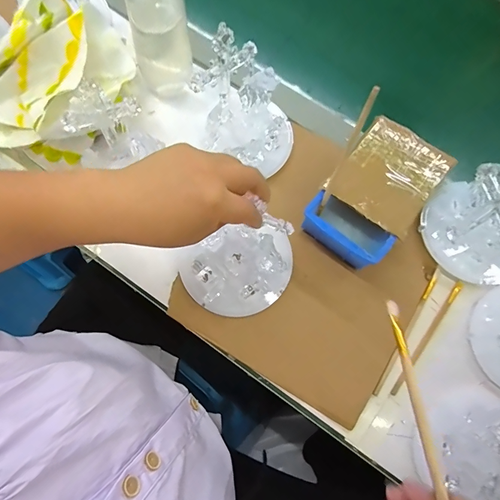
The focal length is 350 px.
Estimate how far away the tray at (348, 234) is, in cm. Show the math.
Opposite edges: (305, 207), (383, 258)
True span across the line of sight ~ 10.6 cm
Span in the image = sqrt((383 - 305)**2 + (258 - 207)**2) = 93 px
Depth = focal length * true span / span in the image = 350 * 10.6 / 93 = 39.9 cm
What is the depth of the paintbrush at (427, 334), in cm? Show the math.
Opposite edges: (460, 282), (392, 395)
True span across the line of sight ~ 15.3 cm
Span in the image = sqrt((460 - 392)**2 + (395 - 282)**2) = 132 px
Depth = focal length * true span / span in the image = 350 * 15.3 / 132 = 40.6 cm
